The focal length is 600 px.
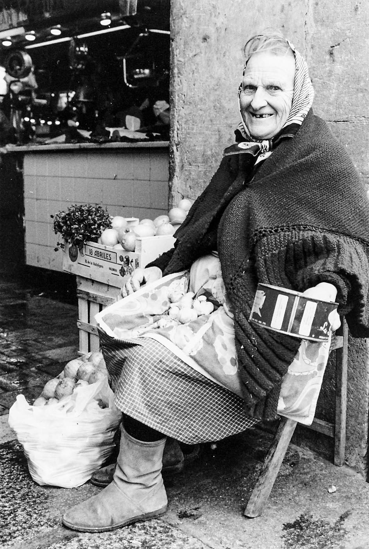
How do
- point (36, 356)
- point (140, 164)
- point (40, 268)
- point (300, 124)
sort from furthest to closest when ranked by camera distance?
point (40, 268) > point (140, 164) > point (36, 356) > point (300, 124)

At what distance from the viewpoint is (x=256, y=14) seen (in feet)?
11.1

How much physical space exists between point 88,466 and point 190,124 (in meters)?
2.17

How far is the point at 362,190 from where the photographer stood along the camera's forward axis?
7.72 feet

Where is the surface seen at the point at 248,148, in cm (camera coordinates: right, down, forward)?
(28, -55, 262)

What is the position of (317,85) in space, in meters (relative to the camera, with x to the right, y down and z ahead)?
(0.67, -0.95, 3.02)

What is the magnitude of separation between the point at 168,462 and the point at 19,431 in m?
0.71

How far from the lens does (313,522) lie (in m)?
2.51

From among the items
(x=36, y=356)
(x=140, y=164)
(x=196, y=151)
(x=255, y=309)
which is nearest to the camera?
(x=255, y=309)

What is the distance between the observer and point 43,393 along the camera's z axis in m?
3.25

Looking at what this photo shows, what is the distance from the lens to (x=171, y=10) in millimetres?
3873

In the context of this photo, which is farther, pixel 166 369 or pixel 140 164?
pixel 140 164

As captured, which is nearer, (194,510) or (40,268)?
(194,510)

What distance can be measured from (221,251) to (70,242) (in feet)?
5.88

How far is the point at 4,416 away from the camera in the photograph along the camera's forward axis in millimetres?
3529

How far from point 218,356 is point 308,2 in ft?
6.29

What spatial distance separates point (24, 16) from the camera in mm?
7676

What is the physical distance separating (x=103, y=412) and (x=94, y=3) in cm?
552

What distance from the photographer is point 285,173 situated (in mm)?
2422

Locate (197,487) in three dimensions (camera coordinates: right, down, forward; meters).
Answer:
(0.06, 0.99, 2.79)

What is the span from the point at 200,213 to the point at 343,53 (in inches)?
41.4

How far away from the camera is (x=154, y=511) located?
2502 mm
